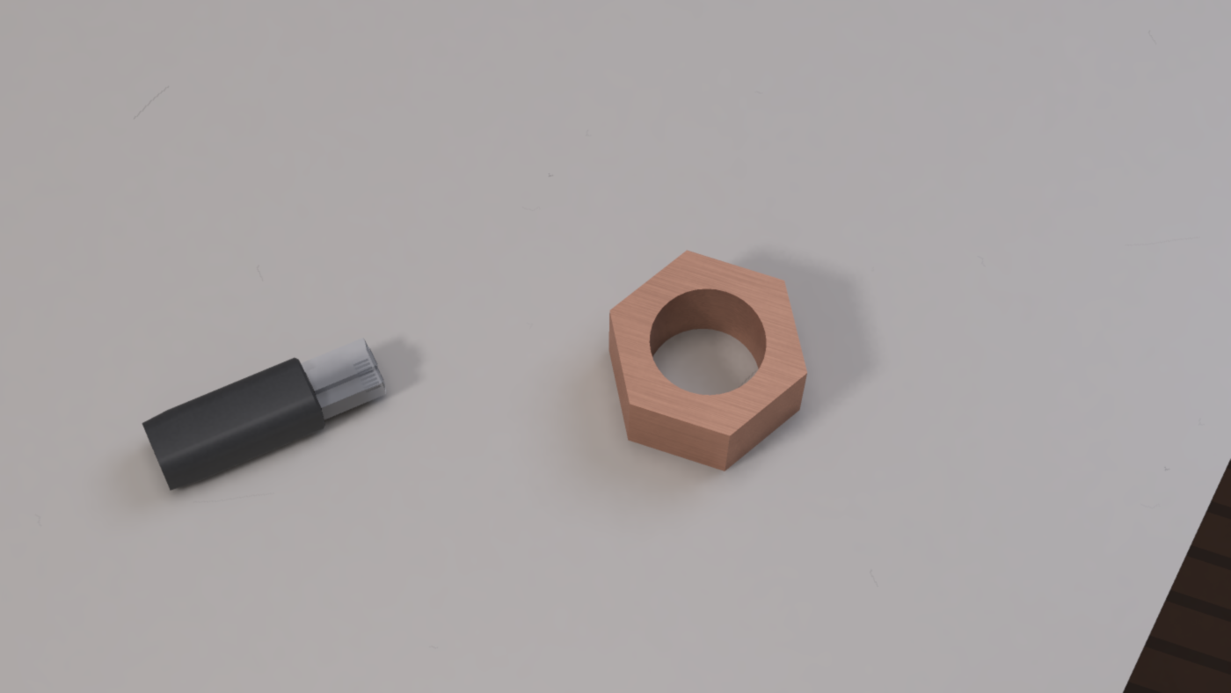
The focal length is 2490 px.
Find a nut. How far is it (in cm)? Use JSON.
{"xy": [726, 310], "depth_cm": 54.5}
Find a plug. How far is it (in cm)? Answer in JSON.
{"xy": [261, 412], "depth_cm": 53.1}
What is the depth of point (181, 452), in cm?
52.7
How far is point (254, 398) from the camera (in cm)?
53.2
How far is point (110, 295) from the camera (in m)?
0.557
